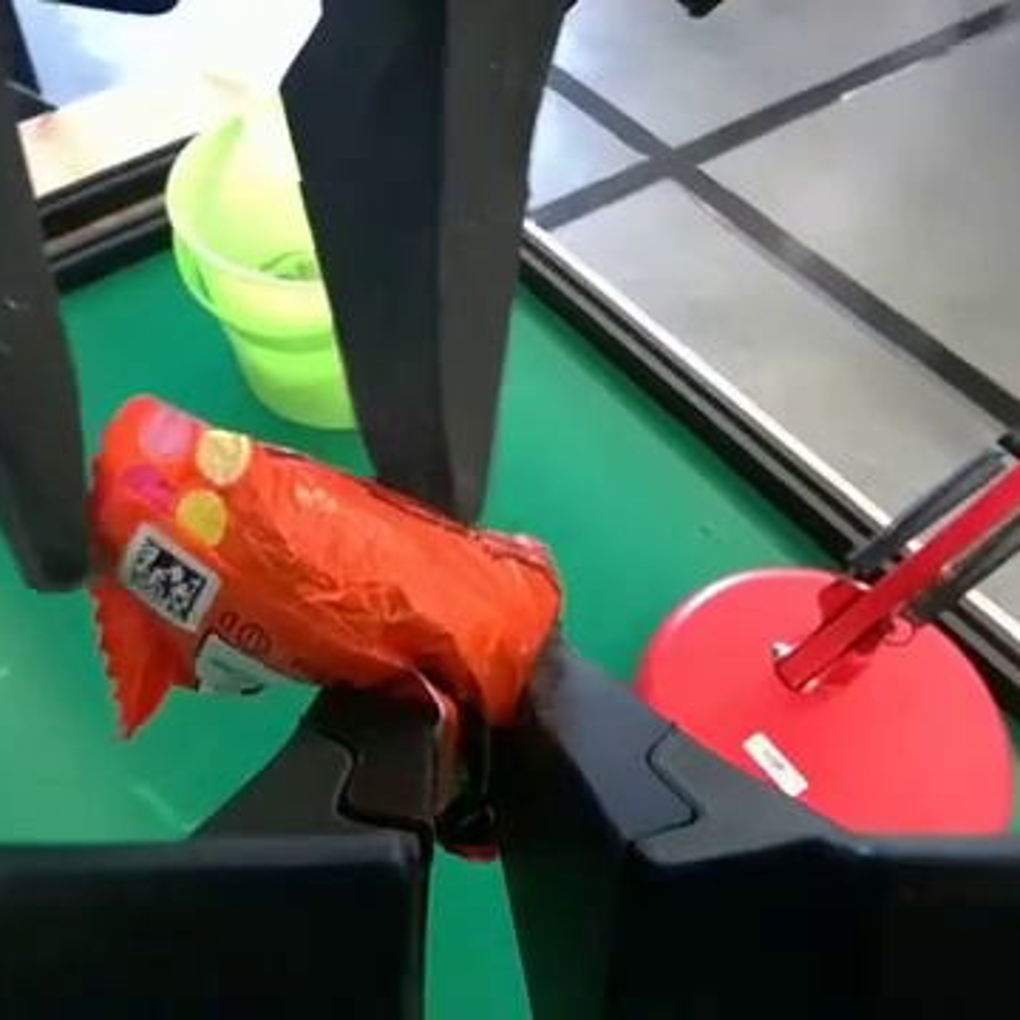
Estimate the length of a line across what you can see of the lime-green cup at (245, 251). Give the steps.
Actual size ≈ 14.5 cm
Edge pixels: (217, 127), (282, 414)
Size in pixels = √((282 - 217)² + (414 - 127)²) = 294 px
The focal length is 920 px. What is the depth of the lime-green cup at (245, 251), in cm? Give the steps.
Depth = focal length × actual size / size in pixels = 920 × 14.5 / 294 = 45.4 cm
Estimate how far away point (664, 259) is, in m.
1.79
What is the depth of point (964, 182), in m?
1.92
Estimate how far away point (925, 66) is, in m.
2.17
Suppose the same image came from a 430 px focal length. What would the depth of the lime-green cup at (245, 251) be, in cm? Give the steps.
Depth = focal length × actual size / size in pixels = 430 × 14.5 / 294 = 21.2 cm
